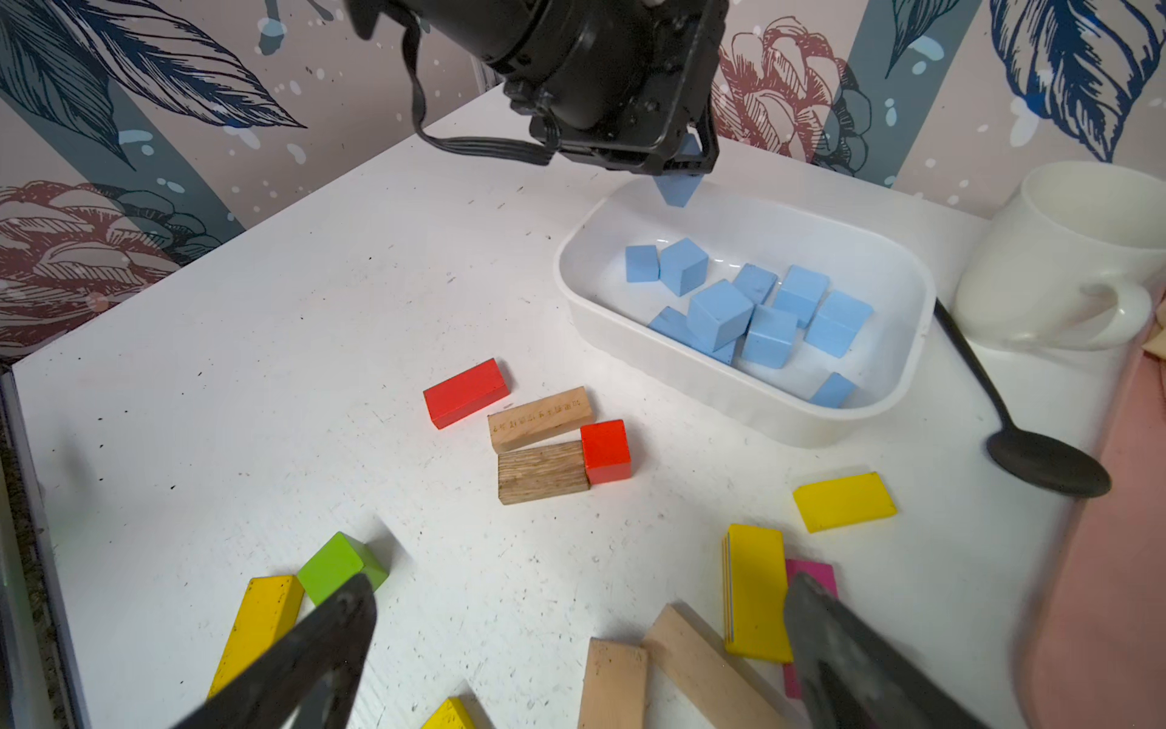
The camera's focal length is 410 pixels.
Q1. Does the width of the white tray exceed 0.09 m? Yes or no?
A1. yes

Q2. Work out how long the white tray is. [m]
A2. 0.24 m

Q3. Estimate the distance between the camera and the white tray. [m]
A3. 0.35 m

